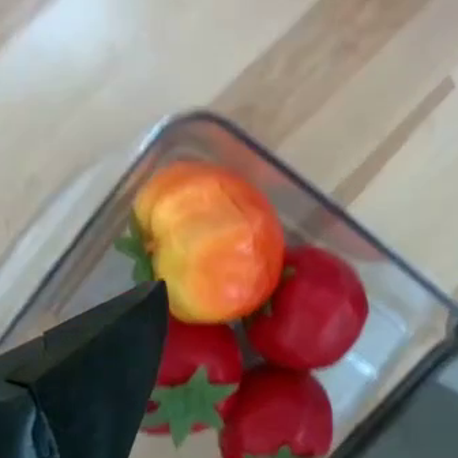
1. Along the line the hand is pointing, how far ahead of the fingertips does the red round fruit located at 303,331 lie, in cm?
Approximately 9.0 cm
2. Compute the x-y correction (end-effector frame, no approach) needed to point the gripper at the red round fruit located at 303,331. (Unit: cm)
Left: 0.0 cm, down: 6.8 cm
